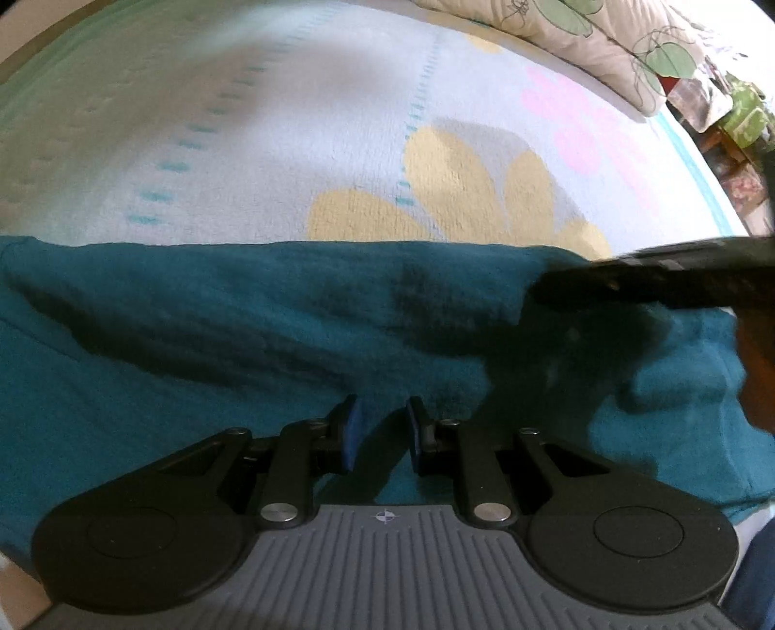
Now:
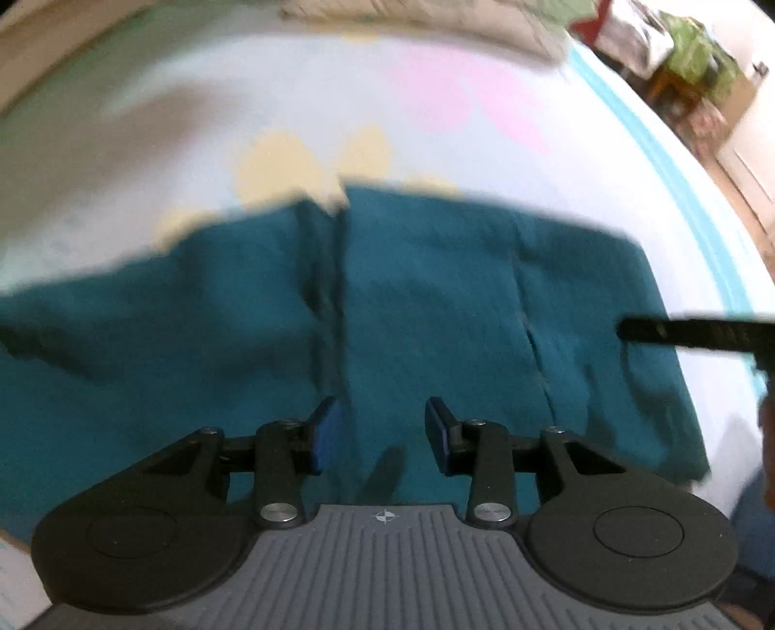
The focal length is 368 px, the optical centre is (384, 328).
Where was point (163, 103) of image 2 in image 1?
[299, 60]
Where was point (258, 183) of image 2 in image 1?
[457, 202]
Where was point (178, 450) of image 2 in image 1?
on the gripper
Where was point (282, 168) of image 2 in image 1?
[475, 189]
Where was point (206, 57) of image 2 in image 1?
[331, 19]
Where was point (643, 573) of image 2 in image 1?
on the gripper
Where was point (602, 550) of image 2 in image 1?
on the gripper
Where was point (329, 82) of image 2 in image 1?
[482, 92]
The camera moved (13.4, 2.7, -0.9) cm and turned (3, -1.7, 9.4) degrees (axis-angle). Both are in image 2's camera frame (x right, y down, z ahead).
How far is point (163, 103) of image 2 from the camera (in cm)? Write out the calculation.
Match in image 1: (299, 60)
Lens distortion: too large to triangulate
Depth by eye ≈ 29.4 cm
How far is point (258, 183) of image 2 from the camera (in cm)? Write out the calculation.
Match in image 1: (457, 202)
Lens distortion: too large to triangulate
Depth by eye ≈ 24.4 cm
